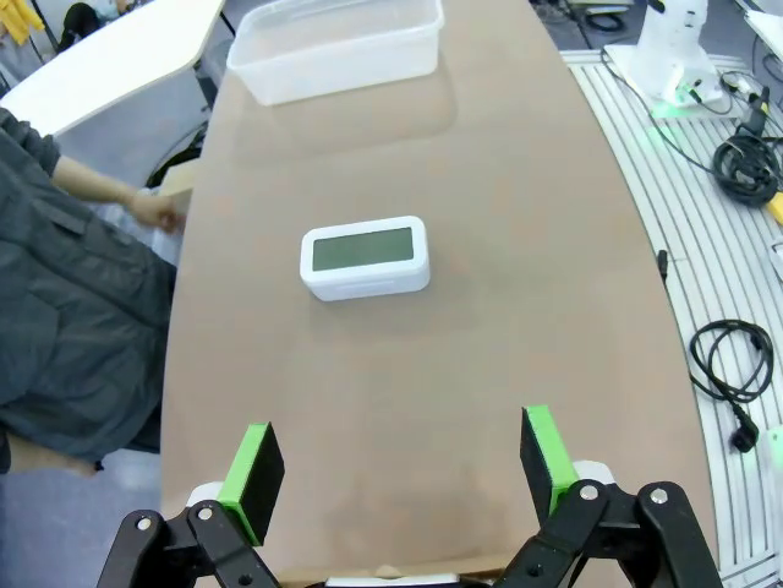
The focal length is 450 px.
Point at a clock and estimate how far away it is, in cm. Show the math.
Pixel: (365, 259)
Opposite edges: (300, 266), (427, 252)
Span in the image = sqrt((427 - 300)^2 + (266 - 252)^2) = 128 px
Real span ≈ 13.6 cm
Distance from the camera = focal length * real span / span in the image = 450 * 13.6 / 128 = 47.8 cm
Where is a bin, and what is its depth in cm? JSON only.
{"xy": [338, 66], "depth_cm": 58.7}
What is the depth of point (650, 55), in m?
0.655
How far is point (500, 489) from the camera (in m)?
0.391
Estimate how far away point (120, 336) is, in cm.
57.8
